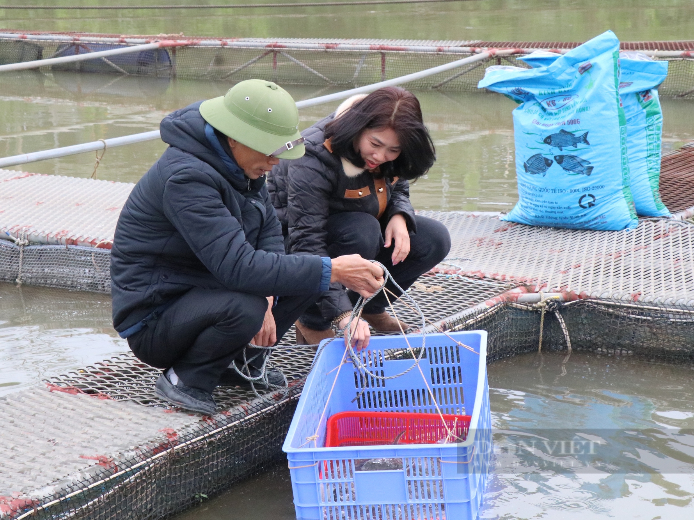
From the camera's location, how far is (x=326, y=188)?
101 inches

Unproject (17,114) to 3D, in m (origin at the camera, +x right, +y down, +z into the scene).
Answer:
(-3.14, -1.39, 8.12)

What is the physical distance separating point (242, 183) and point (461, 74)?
6867 millimetres

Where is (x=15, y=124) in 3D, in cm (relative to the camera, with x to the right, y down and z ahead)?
(-298, -121, 763)

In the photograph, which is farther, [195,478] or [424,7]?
[424,7]

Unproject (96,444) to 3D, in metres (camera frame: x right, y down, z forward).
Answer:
(-0.63, 0.46, 2.13)

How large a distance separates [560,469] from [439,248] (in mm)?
814

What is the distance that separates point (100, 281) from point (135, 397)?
154 cm

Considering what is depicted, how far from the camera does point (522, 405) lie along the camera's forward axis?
278 cm

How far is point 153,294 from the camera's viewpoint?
2186mm

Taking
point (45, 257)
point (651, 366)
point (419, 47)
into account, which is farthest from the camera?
point (419, 47)

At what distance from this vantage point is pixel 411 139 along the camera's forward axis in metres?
2.39

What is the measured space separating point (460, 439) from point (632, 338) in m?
1.05

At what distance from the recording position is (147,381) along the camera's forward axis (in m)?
2.57

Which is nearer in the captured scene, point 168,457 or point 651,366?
point 168,457

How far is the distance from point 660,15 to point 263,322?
13232 mm

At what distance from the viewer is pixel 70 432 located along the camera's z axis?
7.23 ft

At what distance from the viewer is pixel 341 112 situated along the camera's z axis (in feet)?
8.35

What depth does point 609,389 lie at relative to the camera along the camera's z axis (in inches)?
113

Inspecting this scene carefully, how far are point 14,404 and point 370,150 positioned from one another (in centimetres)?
124

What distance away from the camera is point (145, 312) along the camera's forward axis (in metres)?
2.22

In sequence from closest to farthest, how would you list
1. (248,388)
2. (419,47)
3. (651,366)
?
(248,388)
(651,366)
(419,47)

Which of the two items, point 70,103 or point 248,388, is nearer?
point 248,388
